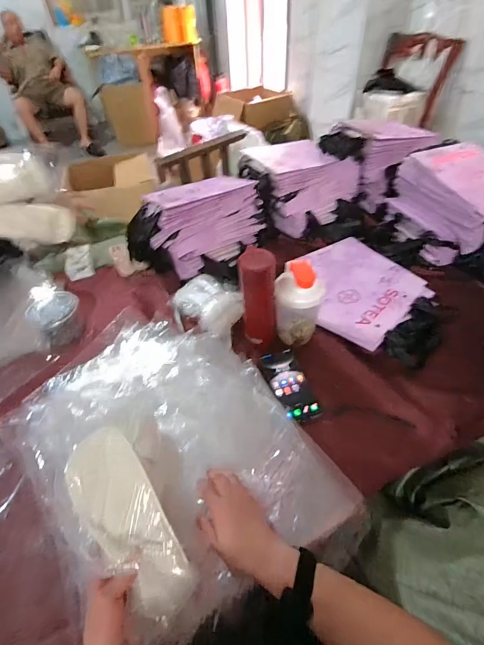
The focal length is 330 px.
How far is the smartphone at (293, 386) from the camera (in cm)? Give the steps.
Edge pixels: (271, 353), (307, 420)
Actual size across the view ~ 15.2 cm
Size in pixels = sqrt((307 - 271)**2 + (420 - 353)**2) = 76 px
Depth = focal length * actual size / size in pixels = 330 * 15.2 / 76 = 66.0 cm
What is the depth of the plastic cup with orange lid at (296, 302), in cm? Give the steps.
Edge pixels: (299, 259), (299, 345)
Actual size across the view ~ 17.6 cm
Size in pixels = 345 - 259 = 86 px
Depth = focal length * actual size / size in pixels = 330 * 17.6 / 86 = 67.5 cm
